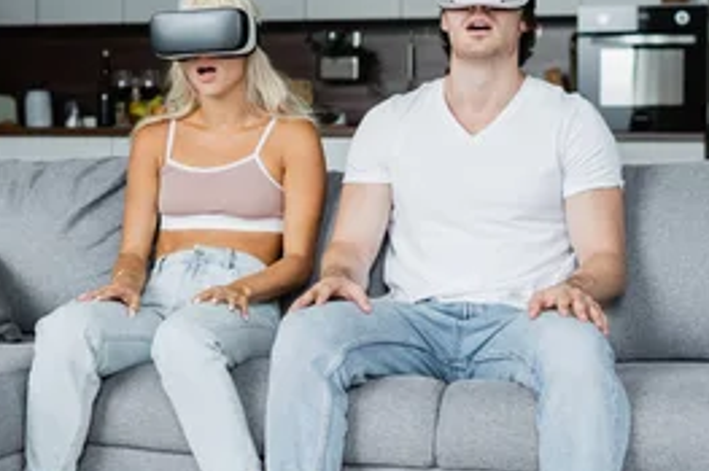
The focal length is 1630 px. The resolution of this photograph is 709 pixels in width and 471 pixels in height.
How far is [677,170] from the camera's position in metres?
3.16

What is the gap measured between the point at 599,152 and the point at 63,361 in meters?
1.00

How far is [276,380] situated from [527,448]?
1.36 feet

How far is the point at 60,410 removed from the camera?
9.13 ft

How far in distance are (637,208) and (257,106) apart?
758mm

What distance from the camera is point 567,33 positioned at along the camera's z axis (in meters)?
7.67

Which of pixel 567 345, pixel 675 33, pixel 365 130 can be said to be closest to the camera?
pixel 567 345

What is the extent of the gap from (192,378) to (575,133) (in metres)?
0.80

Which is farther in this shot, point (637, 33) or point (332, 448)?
point (637, 33)

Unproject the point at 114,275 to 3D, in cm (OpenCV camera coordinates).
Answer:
(-45, 8, 305)

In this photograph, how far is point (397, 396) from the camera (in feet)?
8.86

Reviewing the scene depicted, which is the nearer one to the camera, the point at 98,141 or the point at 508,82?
the point at 508,82

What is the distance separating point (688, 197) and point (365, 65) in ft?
15.7

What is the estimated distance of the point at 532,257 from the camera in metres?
2.86

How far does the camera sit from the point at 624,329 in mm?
3041

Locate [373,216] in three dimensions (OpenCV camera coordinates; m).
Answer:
(0.03, -0.03, 2.99)

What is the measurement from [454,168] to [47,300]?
0.97m

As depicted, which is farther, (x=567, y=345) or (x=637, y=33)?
(x=637, y=33)

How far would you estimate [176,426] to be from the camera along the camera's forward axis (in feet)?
9.23

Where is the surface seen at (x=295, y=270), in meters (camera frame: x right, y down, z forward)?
(-0.11, 0.06, 3.02)

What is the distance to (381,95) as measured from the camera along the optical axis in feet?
25.7

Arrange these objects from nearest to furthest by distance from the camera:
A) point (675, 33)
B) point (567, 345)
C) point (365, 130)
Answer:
1. point (567, 345)
2. point (365, 130)
3. point (675, 33)

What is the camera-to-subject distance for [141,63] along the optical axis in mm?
8080
